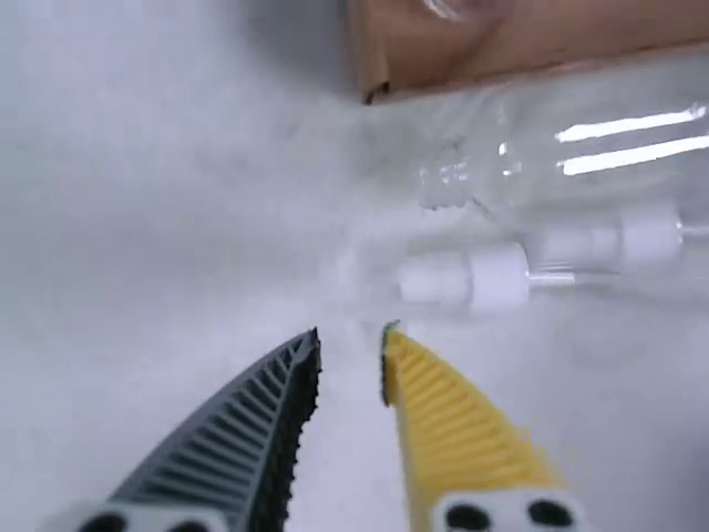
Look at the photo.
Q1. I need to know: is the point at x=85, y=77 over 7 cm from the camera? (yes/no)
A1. yes

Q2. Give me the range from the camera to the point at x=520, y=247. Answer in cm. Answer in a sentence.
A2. It's roughly 17.0 cm from the lens.

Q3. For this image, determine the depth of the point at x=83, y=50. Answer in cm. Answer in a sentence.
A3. Its depth is about 15.3 cm.

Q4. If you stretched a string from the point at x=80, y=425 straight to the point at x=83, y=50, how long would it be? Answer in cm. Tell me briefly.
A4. About 12.4 cm, straight-line.

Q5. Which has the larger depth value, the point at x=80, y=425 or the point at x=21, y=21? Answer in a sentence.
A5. The point at x=80, y=425 is further away.

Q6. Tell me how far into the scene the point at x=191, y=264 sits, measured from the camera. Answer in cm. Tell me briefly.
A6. Roughly 16.6 cm.

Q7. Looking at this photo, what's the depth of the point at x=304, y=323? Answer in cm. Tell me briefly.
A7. 17.2 cm or so.

